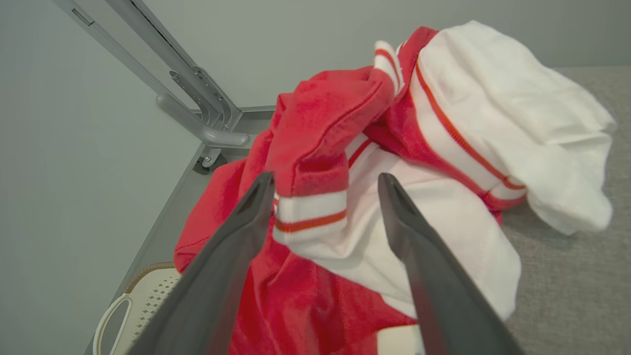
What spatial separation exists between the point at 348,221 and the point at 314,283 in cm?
4.8

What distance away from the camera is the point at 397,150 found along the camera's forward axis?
0.128 m

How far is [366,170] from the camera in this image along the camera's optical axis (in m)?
0.129

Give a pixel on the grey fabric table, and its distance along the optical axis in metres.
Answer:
[586,301], 0.100 metres

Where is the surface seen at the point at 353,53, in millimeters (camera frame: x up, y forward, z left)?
(245, 494, -74)

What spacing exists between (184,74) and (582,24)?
802 mm

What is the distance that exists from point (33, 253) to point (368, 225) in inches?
25.07

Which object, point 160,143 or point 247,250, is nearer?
point 247,250

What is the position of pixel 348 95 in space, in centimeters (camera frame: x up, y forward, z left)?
(3.5, 10.7, -1.4)

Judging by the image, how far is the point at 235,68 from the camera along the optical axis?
2.052ft

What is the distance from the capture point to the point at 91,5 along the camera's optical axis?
46.6 cm

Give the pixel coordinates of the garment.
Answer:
[349, 196]

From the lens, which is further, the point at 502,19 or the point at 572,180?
the point at 502,19

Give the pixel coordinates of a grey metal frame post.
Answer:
[193,95]

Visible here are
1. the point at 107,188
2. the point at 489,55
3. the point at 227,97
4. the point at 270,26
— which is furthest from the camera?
the point at 227,97

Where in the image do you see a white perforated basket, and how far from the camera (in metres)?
(140, 307), 0.493 metres

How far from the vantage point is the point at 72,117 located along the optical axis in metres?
0.470

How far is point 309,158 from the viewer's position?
0.096 m

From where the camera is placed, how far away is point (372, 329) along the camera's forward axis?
0.373ft

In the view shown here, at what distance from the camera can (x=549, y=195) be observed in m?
0.091

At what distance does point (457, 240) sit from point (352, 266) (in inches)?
1.80
